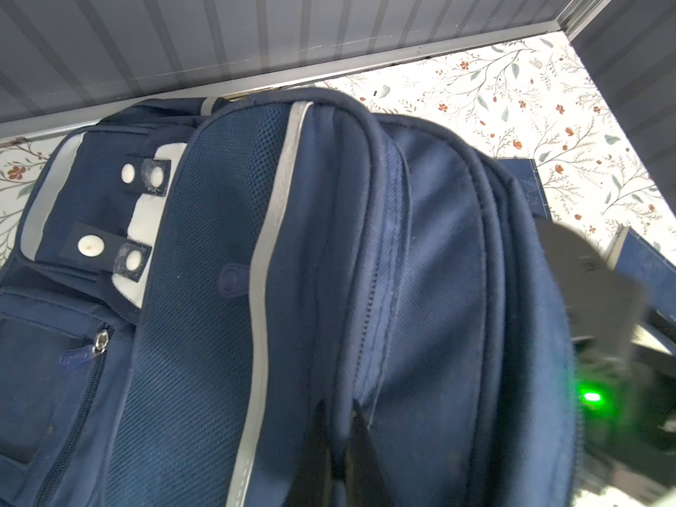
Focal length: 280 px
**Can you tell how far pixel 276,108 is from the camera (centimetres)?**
About 11.5 centimetres.

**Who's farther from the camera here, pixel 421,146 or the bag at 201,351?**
I'd go with the bag at 201,351.

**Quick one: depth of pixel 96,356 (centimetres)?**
Its depth is about 23.3 centimetres.

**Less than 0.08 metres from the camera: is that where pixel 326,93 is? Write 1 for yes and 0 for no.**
0

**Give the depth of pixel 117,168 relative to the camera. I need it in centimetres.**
24.5 centimetres or so.

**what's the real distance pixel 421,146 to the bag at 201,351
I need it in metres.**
Best guess: 0.119 metres.

